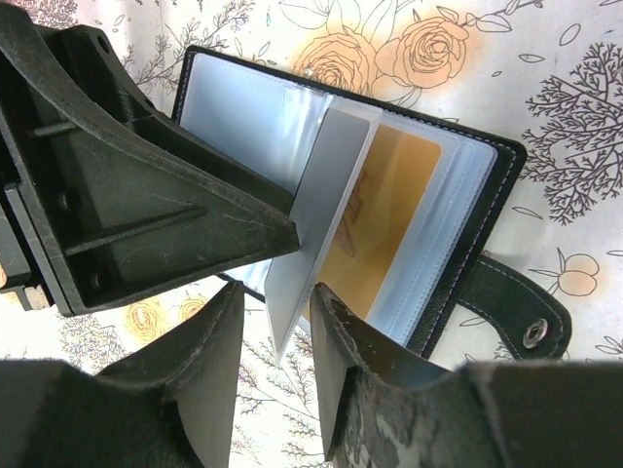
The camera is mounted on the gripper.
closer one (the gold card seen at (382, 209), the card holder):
The card holder
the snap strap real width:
0.023 m
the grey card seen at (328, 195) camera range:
0.159 m
